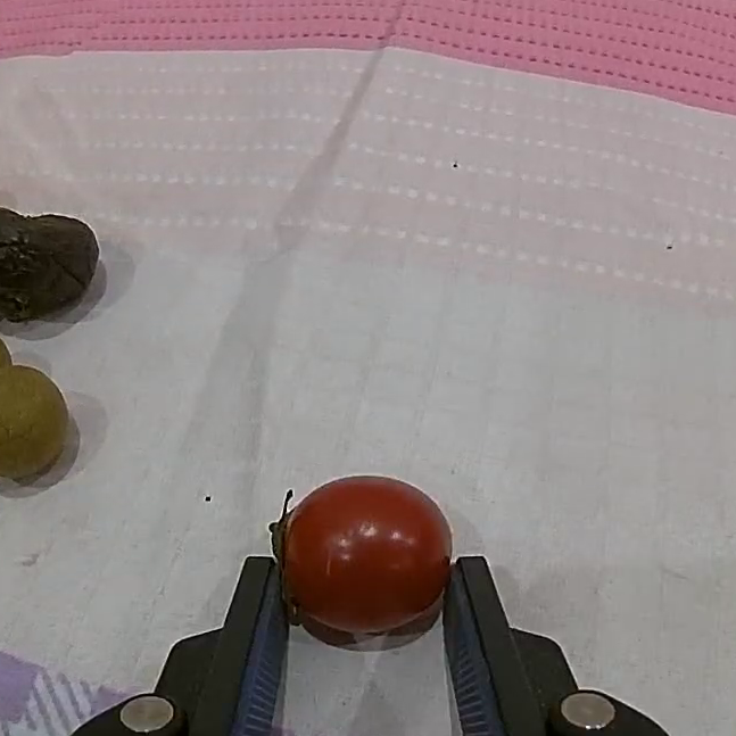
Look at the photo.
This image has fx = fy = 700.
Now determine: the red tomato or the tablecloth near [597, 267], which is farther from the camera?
tablecloth

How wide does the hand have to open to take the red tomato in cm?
2.9

